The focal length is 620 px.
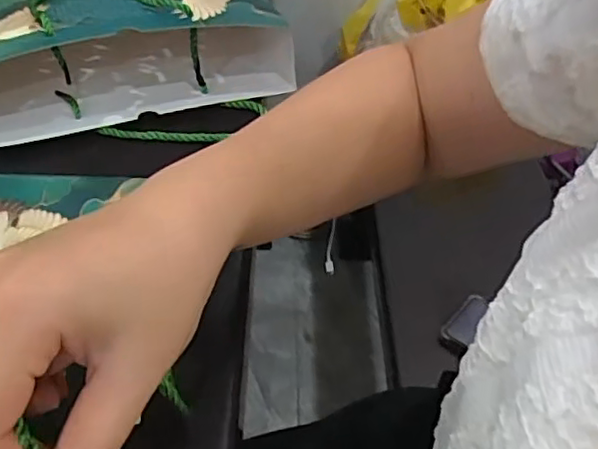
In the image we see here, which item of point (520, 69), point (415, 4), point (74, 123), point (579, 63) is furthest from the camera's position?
point (415, 4)

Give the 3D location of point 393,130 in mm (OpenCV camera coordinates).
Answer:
(49, -52, 349)

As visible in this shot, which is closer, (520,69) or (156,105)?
(520,69)

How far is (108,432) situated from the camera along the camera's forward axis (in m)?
0.20

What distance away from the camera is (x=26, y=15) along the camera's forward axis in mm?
439

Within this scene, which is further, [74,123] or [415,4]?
[415,4]

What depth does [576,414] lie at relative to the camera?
0.24 meters

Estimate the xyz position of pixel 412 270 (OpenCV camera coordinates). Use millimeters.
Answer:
(133, 55, 793)

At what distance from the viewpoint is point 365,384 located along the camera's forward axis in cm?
117.1

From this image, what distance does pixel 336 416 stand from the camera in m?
0.55

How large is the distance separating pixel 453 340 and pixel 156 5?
478mm

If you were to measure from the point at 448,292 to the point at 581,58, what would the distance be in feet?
1.80

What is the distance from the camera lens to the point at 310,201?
1.028 ft

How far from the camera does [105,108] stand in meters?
0.47

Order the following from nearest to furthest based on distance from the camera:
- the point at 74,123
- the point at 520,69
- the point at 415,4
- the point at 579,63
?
the point at 579,63
the point at 520,69
the point at 74,123
the point at 415,4

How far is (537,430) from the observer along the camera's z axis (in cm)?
25.0

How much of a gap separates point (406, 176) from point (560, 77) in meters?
0.13

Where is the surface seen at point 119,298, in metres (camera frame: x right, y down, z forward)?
(-0.059, 0.024, 0.196)

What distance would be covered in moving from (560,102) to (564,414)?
126mm

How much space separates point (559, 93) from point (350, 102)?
9.6cm

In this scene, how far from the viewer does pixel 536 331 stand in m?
0.26

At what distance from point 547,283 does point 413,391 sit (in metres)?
0.31
